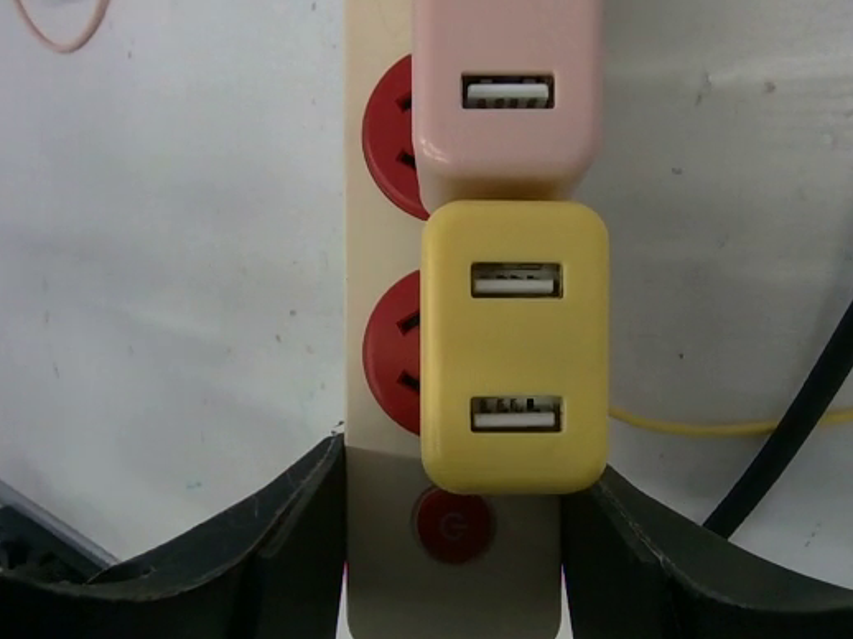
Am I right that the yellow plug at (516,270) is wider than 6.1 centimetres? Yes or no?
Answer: no
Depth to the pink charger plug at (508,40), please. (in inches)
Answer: 3.7 inches
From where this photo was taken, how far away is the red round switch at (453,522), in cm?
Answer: 13.0 centimetres
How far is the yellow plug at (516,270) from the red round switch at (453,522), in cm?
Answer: 5.6 centimetres
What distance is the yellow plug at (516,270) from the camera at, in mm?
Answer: 98 millimetres
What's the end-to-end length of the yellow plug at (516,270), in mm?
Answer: 43 millimetres
